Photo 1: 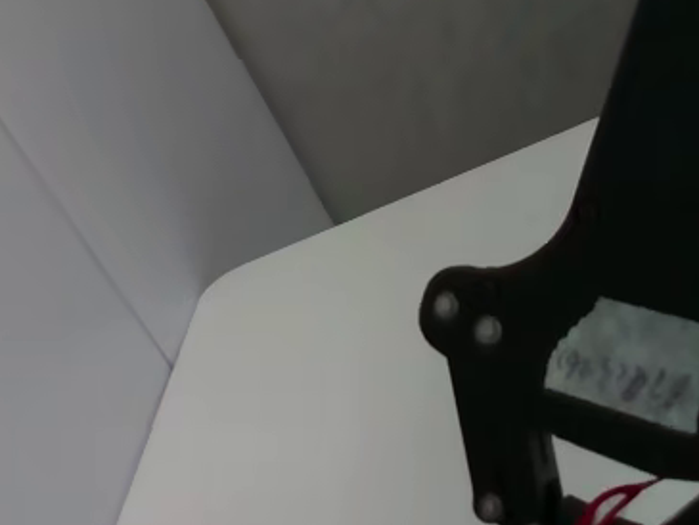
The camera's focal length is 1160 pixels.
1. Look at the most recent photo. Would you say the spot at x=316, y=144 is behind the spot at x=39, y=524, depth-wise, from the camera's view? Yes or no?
yes
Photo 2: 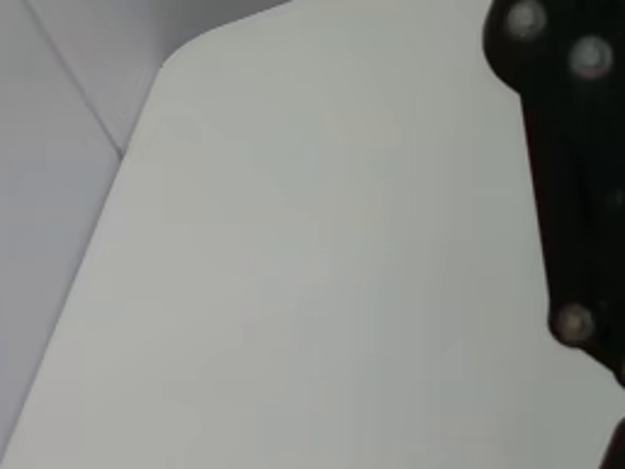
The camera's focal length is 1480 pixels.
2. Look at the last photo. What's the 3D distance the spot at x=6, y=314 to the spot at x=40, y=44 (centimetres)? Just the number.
7.0
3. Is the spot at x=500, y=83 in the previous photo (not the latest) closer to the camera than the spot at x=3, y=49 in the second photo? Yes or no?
no
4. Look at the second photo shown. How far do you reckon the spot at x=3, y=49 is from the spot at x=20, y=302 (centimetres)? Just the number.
5.8
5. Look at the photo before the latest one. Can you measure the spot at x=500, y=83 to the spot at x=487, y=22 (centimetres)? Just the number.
2.9
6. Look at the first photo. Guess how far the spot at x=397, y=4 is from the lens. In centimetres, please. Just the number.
47.7
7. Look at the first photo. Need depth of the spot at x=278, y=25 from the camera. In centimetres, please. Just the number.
49.5
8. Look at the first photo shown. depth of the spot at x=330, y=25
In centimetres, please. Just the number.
49.0
